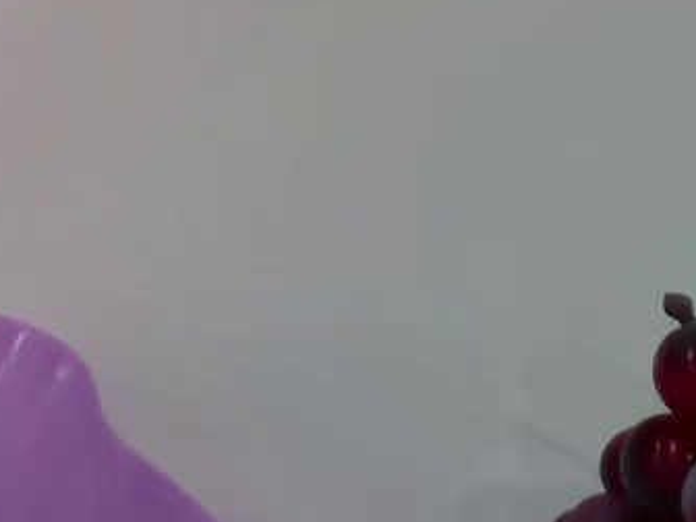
What's the difference between how far the spot at pixel (572, 63) is and how far the spot at pixel (560, 452) is from the camera?
A: 112 millimeters
B: 197 millimeters
-> A
Which of the two, the spot at pixel (427, 388) or the spot at pixel (334, 108), is further from the camera?
A: the spot at pixel (427, 388)
B: the spot at pixel (334, 108)
-> B
At what distance from the camera does the spot at pixel (177, 179) appear?
A: 367 millimeters
B: 196 millimeters
C: 685 millimeters
-> A
Tell me how far into the scene the spot at pixel (674, 125) sits, measured from the camera.
A: 233 millimeters
B: 607 millimeters
C: 376 millimeters
-> C
Estimate the true distance between the spot at pixel (334, 108) and the spot at pixel (674, 125).
A: 394 millimeters
B: 253 millimeters
C: 162 millimeters
D: 104 millimeters
-> D
How far into the scene is the spot at pixel (334, 249), counting from the camera?
A: 2298 millimeters
B: 1220 millimeters
C: 344 millimeters
D: 648 millimeters
-> C
